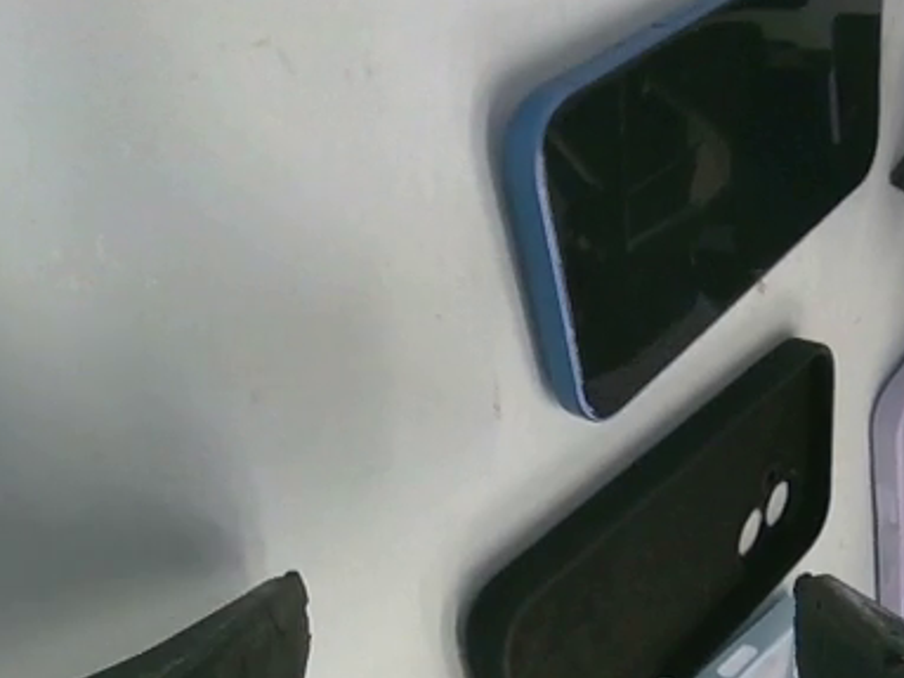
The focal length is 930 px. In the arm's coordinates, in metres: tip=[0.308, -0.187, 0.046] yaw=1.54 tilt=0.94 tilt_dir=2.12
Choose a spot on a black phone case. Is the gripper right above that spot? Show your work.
Black phone case: at (633, 589)
Where the gripper would land: (387, 511)
Offset right in the image ≈ 0.076 m
Offset up in the image ≈ -0.051 m
Image right, in the arm's axes = (cos(yaw), sin(yaw)) = (cos(1.54), sin(1.54)) = (0.031, 1.000)
Image up, in the arm's axes = (-sin(yaw), cos(yaw)) = (-1.000, 0.031)
Move = offset right × image right + offset up × image up = 0.076 × (0.031, 1.000) + (-0.051) × (-1.000, 0.031) = (0.053, 0.074) m
Target = tip + move = (0.308, -0.187) + (0.053, 0.074) = (0.361, -0.113) m
Distance to move = √(0.053² + 0.074²) = 0.091 m
Lined up (within 0.02 m)? 0.091 ≥ 0.02, so no
